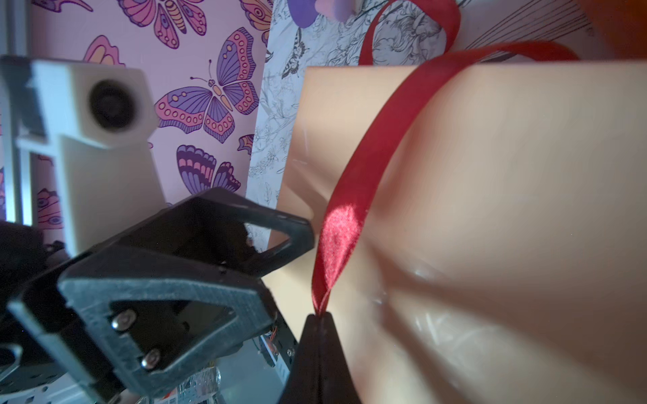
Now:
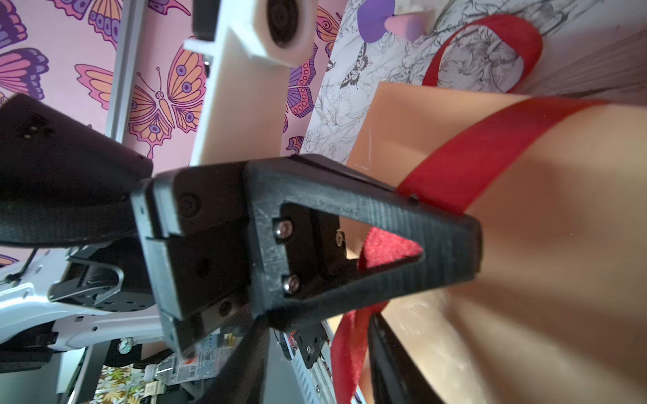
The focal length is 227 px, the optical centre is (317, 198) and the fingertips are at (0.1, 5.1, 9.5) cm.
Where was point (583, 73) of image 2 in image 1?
[498, 39]
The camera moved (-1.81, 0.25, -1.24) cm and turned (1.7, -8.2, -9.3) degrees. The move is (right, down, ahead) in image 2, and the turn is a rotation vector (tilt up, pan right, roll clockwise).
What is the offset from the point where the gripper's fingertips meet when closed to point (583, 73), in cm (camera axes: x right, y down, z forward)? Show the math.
Same point in image 1: (498, 39)
Lens distortion: small
Without the rotation = (498, 39) rotated by (-1.7, 8.2, 9.3) degrees = (581, 64)
Shift in y = 64 - 73 = -9 px, too small to triangulate
Estimated depth ≈ 17.3 cm
Right of the camera ≈ 20.3 cm
Down from the camera ≈ -8.8 cm
Offset = (right, down, depth) - fingertips = (20.3, -8.8, 17.3) - (0.1, 5.1, 9.5) = (20.2, -13.9, 7.8) cm
Between the fingers? no
